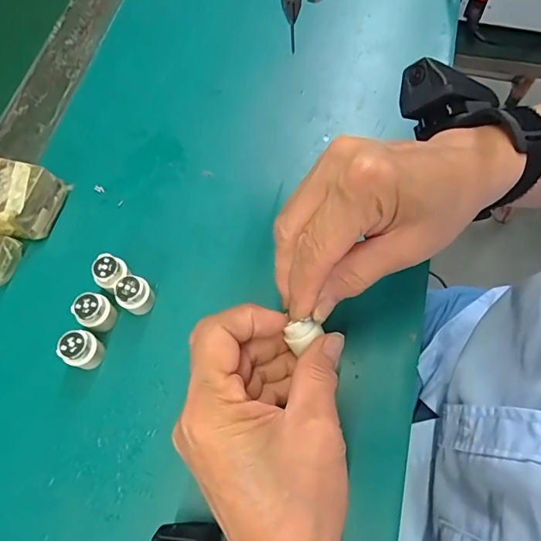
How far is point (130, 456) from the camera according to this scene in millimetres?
265

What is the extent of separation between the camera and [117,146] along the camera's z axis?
1.176ft

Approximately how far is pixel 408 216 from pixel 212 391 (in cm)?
11.7

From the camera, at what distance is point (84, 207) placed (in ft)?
1.100

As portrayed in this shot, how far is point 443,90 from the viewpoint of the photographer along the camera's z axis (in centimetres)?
25.6

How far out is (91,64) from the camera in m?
0.398

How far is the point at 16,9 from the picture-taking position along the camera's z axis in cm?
64.8

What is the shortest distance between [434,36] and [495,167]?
0.215m

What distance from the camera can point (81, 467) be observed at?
0.871ft

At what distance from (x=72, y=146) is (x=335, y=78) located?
22.1 cm

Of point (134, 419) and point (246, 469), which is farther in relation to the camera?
point (134, 419)

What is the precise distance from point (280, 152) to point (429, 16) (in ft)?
0.642

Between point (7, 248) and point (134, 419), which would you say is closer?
point (134, 419)

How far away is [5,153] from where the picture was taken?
361 millimetres

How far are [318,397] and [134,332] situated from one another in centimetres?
14.2

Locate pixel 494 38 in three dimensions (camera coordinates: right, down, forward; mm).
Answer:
(375, -389, 753)

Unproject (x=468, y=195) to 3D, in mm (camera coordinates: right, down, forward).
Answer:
(93, -35, 211)

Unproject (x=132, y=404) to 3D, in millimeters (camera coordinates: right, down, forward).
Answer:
(-85, 82, 277)

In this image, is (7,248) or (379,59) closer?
(7,248)

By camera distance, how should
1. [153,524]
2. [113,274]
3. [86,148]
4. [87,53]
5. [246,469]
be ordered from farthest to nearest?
[87,53] → [86,148] → [113,274] → [153,524] → [246,469]

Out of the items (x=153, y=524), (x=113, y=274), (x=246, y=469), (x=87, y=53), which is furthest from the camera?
(x=87, y=53)

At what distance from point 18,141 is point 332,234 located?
0.296m

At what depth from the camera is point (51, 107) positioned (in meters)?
0.380
